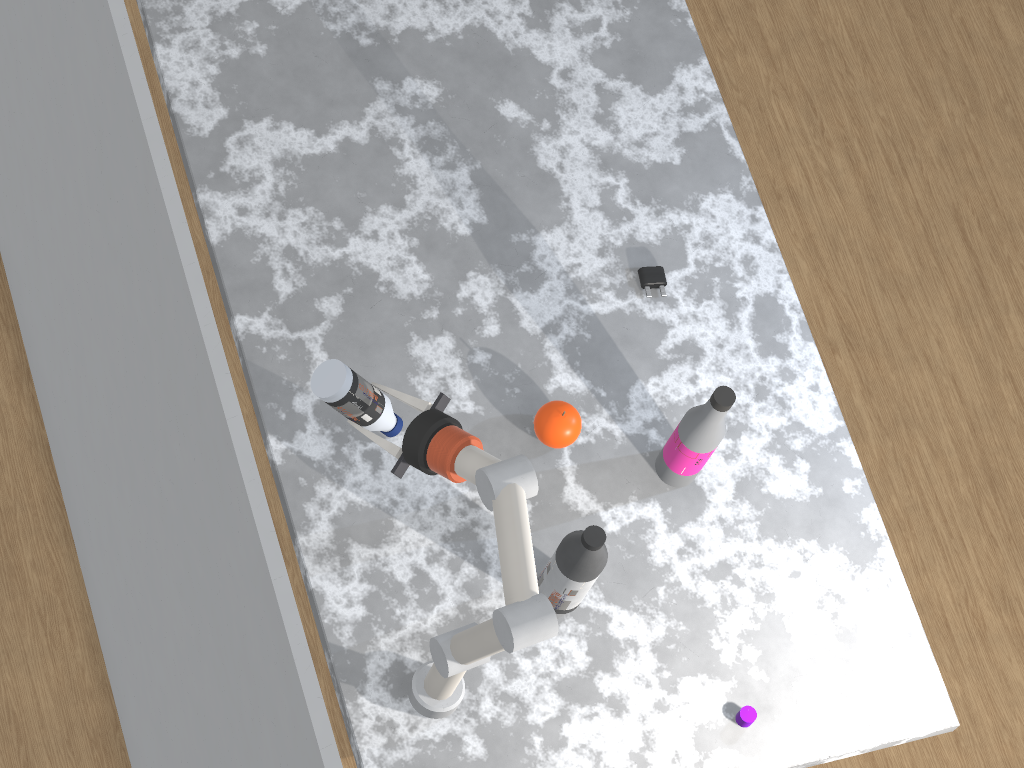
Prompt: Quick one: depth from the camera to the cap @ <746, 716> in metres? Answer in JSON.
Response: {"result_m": 3.43}

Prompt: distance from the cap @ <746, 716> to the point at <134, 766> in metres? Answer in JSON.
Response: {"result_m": 1.14}

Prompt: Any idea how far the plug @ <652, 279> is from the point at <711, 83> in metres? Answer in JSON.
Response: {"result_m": 0.37}

